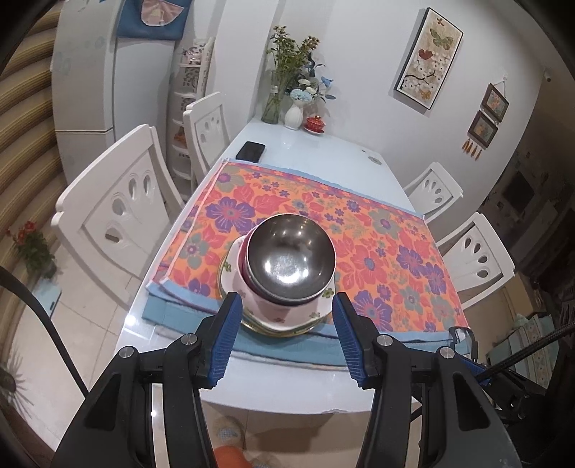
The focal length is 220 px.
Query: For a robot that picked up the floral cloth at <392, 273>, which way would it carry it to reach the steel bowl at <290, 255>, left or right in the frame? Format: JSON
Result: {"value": "left"}
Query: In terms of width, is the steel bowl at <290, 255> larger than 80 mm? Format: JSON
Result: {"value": true}
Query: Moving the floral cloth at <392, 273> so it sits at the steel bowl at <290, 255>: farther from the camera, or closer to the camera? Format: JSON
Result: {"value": "closer"}
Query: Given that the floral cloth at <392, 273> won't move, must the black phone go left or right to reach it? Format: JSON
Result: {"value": "right"}
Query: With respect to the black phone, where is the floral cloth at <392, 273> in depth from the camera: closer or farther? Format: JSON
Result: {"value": "closer"}
